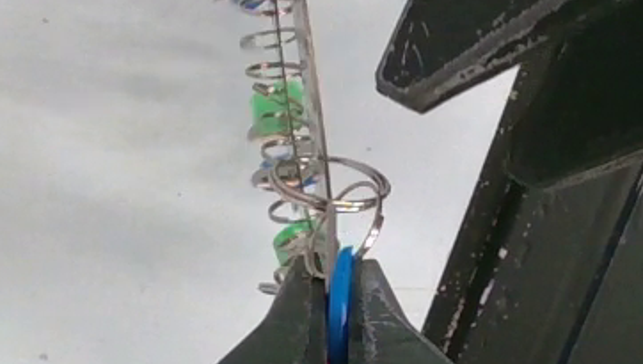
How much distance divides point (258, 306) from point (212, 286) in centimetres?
2.7

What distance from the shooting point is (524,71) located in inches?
15.69

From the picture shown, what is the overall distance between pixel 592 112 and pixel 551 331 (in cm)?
31.1

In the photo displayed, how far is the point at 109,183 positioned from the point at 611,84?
307mm

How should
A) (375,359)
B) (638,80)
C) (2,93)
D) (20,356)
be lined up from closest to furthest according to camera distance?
1. (375,359)
2. (638,80)
3. (2,93)
4. (20,356)

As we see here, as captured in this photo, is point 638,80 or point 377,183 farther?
point 377,183

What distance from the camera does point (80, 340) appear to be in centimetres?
42.2

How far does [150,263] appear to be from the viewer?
1.357 ft

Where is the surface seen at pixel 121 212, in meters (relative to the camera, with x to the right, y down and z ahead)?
(-0.105, 0.016, 0.406)

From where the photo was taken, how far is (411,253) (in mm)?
420

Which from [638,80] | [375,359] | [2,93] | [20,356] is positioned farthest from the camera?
[20,356]

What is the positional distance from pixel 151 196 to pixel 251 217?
0.053 m

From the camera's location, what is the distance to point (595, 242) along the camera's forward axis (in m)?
0.419

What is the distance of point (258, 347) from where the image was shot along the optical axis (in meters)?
0.098

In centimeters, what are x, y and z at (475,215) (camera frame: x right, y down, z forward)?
(8.5, 1.8, 41.7)

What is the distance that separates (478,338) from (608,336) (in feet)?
0.246

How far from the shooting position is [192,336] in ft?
1.393

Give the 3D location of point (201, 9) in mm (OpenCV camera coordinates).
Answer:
(-59, -86, 384)

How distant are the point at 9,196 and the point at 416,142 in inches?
8.42

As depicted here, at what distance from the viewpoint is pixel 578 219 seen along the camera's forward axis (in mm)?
415

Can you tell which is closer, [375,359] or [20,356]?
[375,359]

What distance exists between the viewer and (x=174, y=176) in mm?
403
